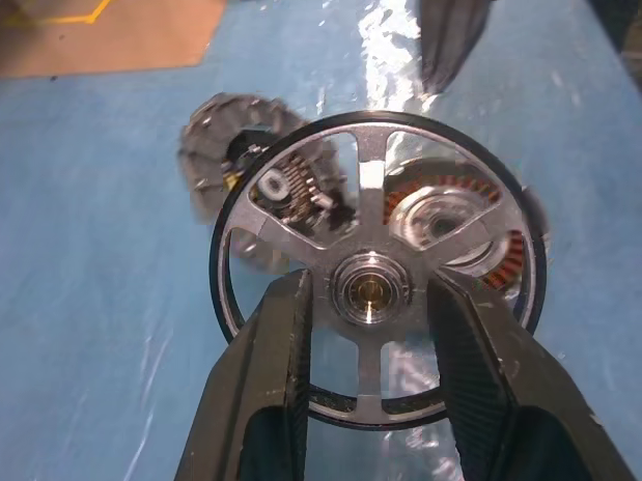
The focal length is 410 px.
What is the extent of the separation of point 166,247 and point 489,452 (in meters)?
0.229

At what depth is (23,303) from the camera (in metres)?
0.246

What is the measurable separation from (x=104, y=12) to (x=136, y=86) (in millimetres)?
161

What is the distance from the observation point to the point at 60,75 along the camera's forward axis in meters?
0.385

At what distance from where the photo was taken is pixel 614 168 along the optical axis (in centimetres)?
24.3

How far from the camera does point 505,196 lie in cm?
8.6

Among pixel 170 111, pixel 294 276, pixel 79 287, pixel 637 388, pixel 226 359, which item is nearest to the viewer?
pixel 226 359

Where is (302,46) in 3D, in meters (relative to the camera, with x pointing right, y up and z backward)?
(-0.016, 0.171, -0.358)

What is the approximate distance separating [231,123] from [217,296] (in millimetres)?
97

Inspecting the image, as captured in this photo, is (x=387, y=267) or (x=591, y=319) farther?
(x=591, y=319)

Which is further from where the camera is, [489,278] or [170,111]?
[170,111]

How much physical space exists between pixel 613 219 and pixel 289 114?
0.185 meters

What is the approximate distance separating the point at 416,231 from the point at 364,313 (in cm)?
9.3

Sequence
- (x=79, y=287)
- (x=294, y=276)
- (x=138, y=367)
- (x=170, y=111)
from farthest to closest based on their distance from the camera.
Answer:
1. (x=170, y=111)
2. (x=79, y=287)
3. (x=138, y=367)
4. (x=294, y=276)

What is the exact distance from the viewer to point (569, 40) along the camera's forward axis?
319 mm

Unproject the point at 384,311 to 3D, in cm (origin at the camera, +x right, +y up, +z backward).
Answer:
(1.5, -1.7, -9.5)

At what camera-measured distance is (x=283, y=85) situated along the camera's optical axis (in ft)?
1.082

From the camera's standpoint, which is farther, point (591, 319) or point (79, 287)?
point (79, 287)

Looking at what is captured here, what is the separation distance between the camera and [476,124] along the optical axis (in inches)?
10.95

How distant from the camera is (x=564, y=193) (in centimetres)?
23.7

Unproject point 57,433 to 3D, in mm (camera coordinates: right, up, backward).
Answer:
(-131, -96, -200)

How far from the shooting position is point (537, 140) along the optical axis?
0.263 m

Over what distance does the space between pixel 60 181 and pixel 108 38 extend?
196mm
